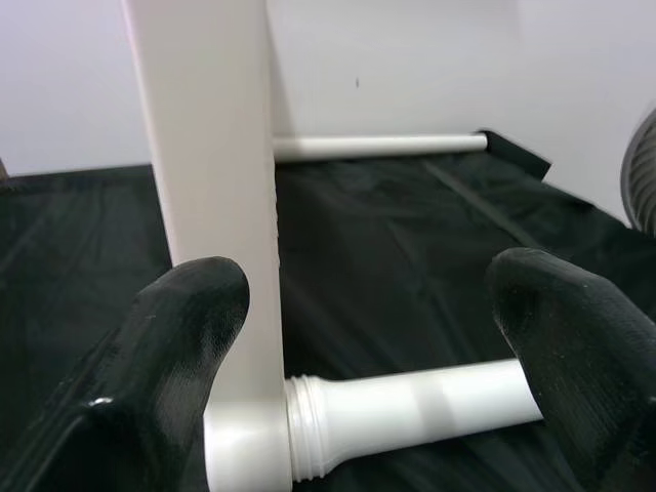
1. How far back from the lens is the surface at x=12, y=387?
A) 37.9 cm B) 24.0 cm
B) 24.0 cm
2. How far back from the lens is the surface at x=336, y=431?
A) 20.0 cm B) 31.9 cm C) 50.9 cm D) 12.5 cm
A) 20.0 cm
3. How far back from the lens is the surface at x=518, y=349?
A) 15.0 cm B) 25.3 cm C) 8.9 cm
C) 8.9 cm
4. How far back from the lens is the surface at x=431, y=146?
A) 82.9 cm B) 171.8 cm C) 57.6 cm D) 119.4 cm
C) 57.6 cm
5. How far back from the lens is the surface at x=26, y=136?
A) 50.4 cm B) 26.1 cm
A) 50.4 cm
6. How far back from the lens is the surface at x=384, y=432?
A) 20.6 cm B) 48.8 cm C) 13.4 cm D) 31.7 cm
A) 20.6 cm
